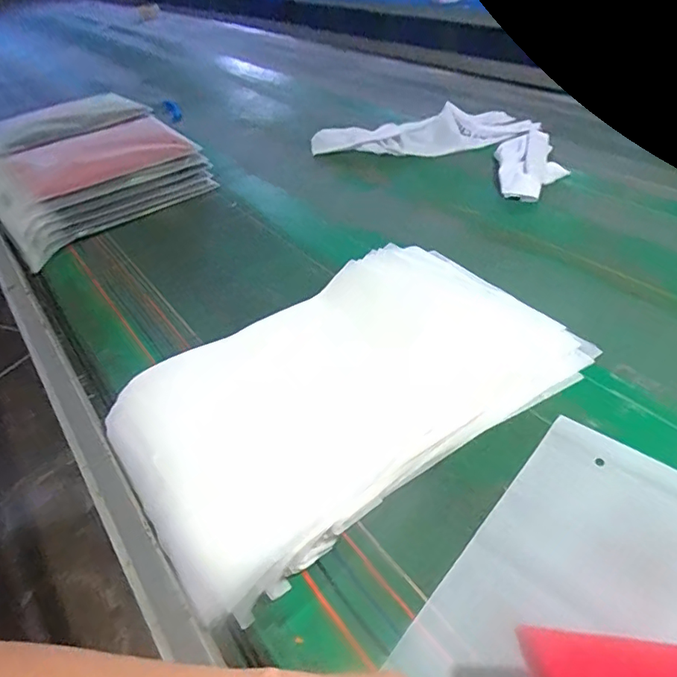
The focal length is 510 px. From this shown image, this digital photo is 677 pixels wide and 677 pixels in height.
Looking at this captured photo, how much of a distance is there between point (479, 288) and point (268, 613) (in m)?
0.431

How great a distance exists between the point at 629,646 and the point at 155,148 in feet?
3.532

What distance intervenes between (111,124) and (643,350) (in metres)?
1.146

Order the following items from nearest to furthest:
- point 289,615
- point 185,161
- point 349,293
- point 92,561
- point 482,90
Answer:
point 289,615, point 349,293, point 185,161, point 92,561, point 482,90

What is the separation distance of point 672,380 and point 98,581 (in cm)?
137.7

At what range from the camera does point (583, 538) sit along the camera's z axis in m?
0.444

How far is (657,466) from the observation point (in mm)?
466

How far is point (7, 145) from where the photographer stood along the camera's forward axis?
3.455 feet

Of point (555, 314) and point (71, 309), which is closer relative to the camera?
point (555, 314)

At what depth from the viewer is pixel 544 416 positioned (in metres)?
0.521

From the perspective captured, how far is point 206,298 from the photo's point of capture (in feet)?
4.165

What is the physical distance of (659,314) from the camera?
0.669 metres

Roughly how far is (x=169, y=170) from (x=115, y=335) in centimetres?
40.8

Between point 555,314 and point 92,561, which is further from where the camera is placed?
point 92,561

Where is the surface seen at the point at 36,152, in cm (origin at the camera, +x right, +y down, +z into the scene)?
(-63.1, -38.9, 106.0)

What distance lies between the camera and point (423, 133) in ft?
3.687

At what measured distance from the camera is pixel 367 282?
25.39 inches

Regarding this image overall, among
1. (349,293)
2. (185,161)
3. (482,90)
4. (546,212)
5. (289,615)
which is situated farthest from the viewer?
(482,90)

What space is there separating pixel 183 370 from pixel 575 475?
1.376 feet

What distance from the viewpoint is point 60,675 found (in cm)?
25.6

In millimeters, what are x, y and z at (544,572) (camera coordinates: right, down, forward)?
(174, 198, 428)

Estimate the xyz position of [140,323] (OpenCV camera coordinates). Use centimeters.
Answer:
(-47.4, -3.7, 121.3)
